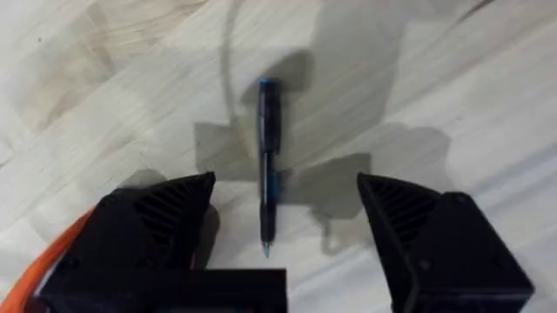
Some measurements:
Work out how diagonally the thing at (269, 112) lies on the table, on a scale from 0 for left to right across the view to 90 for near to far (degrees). ~89 degrees
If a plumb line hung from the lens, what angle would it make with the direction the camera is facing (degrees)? ~18 degrees
